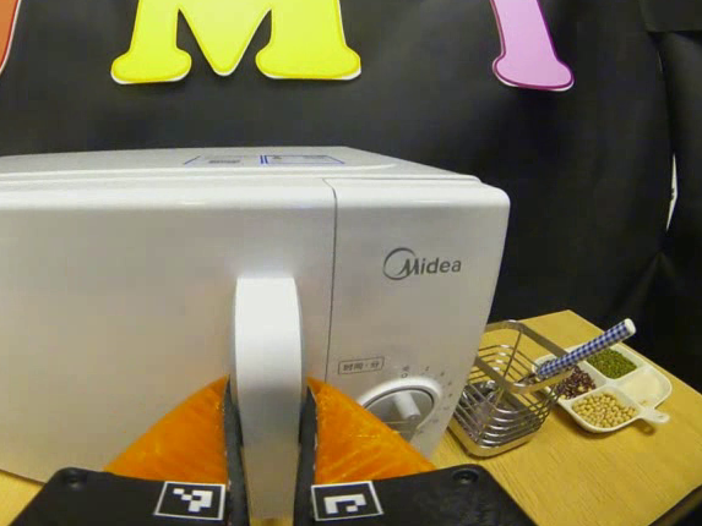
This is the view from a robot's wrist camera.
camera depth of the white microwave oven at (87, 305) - 11 cm
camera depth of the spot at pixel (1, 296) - 10 cm
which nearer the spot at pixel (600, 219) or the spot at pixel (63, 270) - The spot at pixel (63, 270)
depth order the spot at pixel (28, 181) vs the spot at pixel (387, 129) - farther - The spot at pixel (387, 129)
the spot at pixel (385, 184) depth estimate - 14 cm
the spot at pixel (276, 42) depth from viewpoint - 43 cm
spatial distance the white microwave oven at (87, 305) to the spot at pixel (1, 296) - 4 cm
